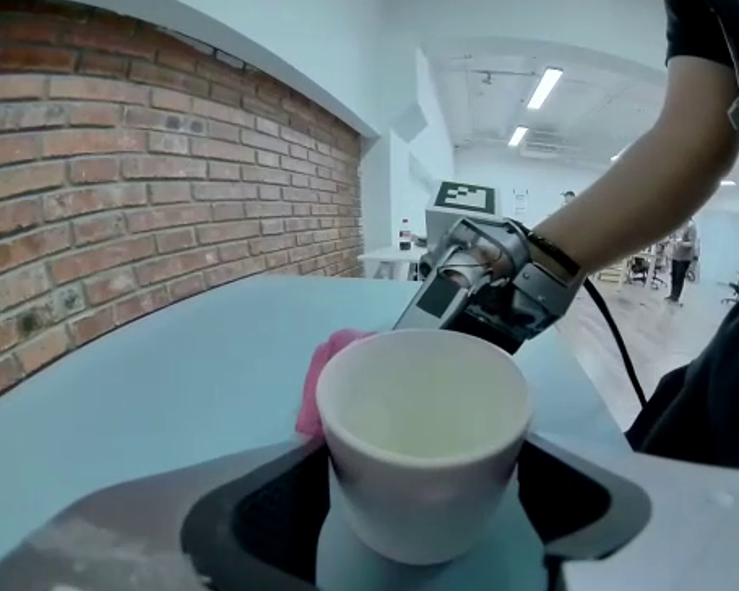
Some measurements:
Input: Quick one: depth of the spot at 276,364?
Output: 273 millimeters
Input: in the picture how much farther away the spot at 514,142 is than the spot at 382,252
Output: 2659 millimeters
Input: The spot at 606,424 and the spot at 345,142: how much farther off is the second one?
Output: 1067 millimeters
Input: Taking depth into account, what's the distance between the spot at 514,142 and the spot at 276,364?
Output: 5473 millimeters
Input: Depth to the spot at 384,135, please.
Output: 1288 millimeters
